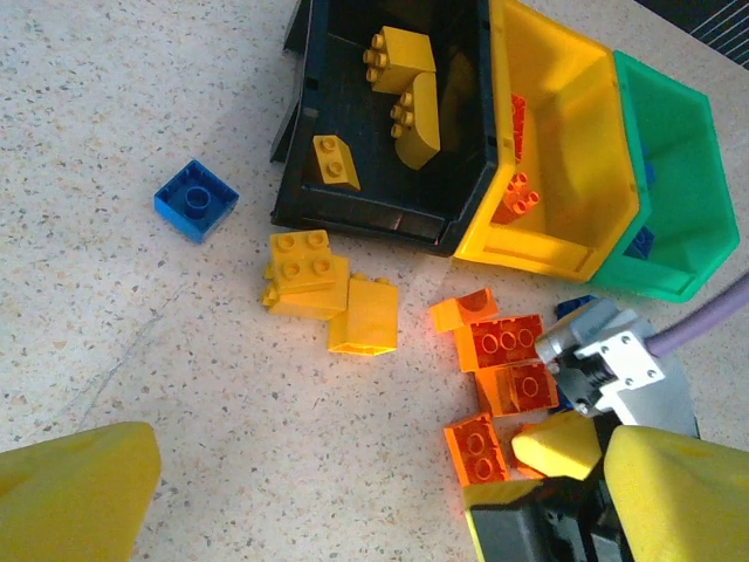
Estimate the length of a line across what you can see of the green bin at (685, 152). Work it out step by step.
Physical size: about 18.3 cm
Edge pixels: (661, 299), (682, 84)
Size in pixels = sqrt((682 - 661)^2 + (299 - 84)^2) = 216 px
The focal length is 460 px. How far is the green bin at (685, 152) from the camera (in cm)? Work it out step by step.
Distance from the camera = focal length * physical size / size in pixels = 460 * 18.3 / 216 = 39.0 cm
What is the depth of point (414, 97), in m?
0.31
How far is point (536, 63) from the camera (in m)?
0.36
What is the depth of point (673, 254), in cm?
39.8
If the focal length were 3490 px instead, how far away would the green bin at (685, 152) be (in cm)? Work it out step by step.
Distance from the camera = focal length * physical size / size in pixels = 3490 * 18.3 / 216 = 295.7 cm
